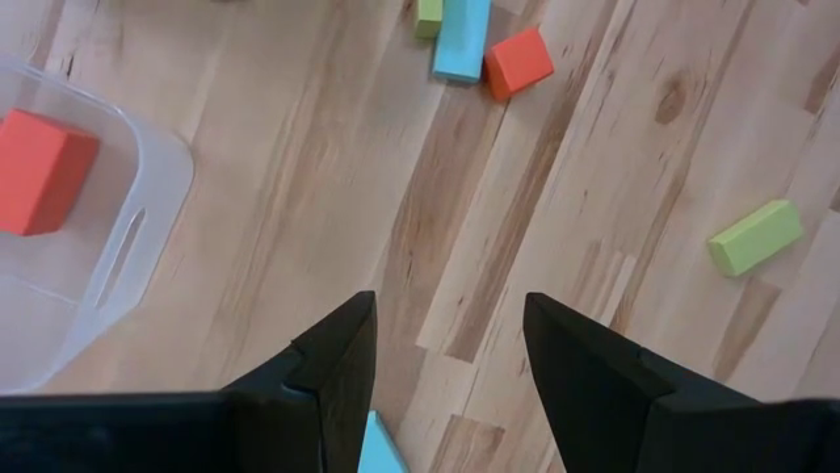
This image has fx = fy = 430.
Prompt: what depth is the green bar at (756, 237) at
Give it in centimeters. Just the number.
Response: 30.4

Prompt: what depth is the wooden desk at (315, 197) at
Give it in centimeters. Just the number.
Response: 27.5

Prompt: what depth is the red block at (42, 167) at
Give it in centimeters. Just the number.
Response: 22.1

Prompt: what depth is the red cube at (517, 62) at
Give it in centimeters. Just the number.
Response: 25.2

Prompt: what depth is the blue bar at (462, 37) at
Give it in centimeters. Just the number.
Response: 26.1

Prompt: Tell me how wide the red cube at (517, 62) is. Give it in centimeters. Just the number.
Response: 3.9

